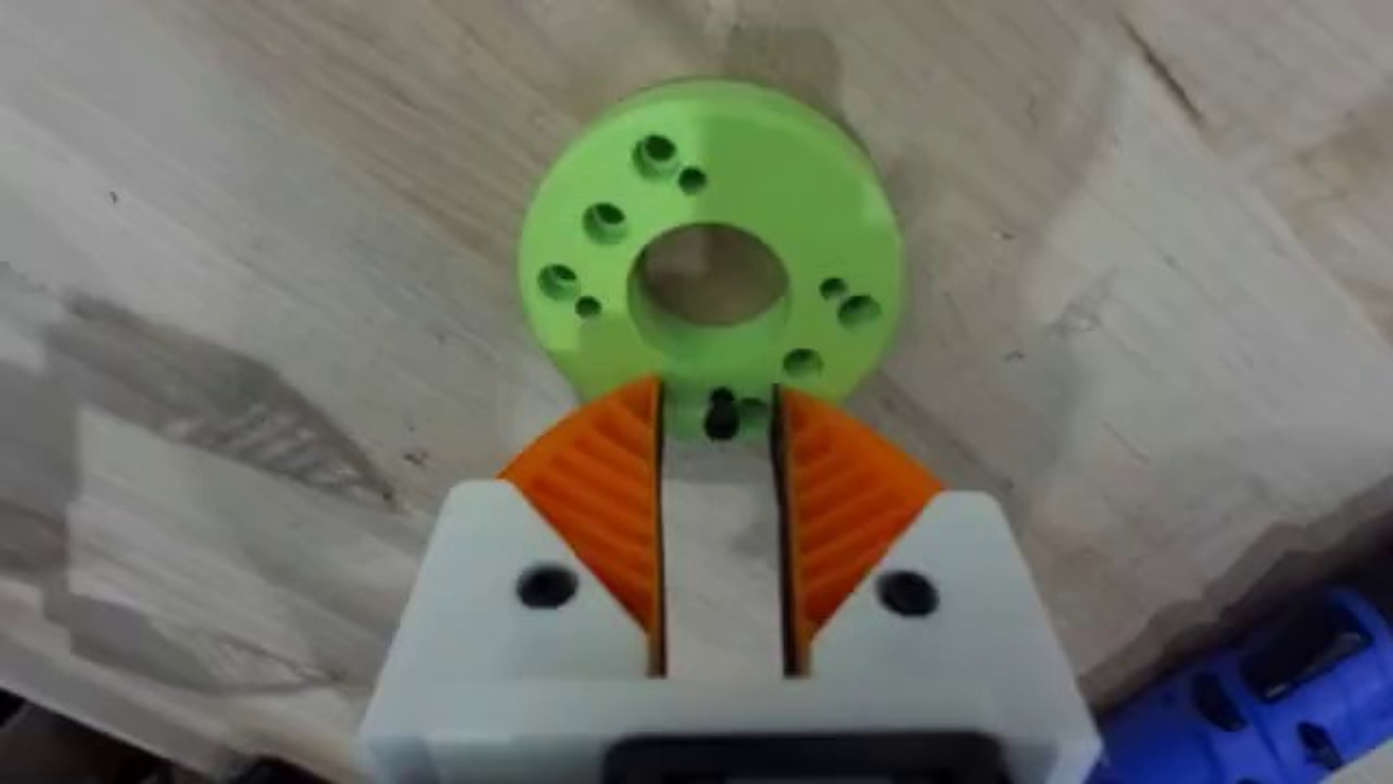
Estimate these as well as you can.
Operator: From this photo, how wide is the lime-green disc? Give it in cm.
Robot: about 8.7 cm
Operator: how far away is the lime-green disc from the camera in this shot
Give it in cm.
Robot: about 16.2 cm
